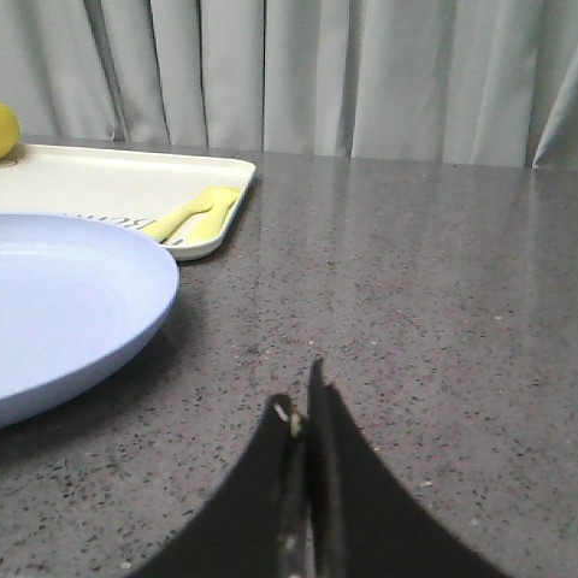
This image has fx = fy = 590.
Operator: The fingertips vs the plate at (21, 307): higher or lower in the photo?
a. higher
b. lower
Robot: b
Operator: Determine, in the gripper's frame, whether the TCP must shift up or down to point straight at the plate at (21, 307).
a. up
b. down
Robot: b
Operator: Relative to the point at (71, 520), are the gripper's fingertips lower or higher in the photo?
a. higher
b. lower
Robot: a
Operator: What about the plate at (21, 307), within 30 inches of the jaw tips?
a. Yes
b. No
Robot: a
